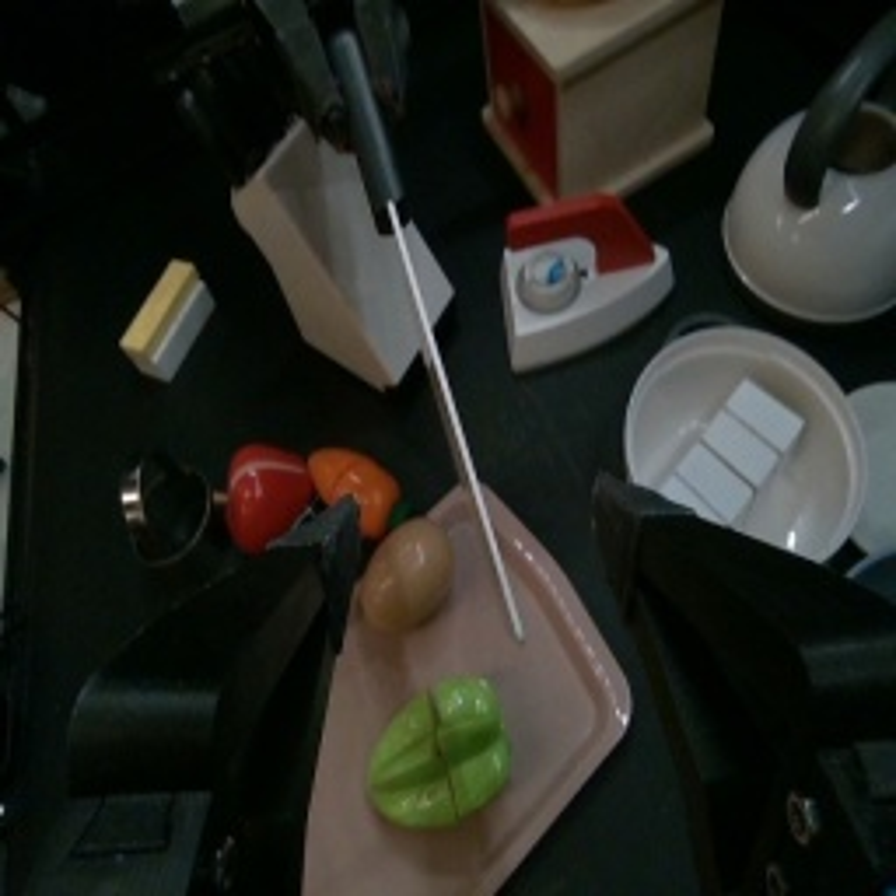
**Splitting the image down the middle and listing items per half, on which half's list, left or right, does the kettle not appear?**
left

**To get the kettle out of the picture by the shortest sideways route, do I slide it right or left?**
right

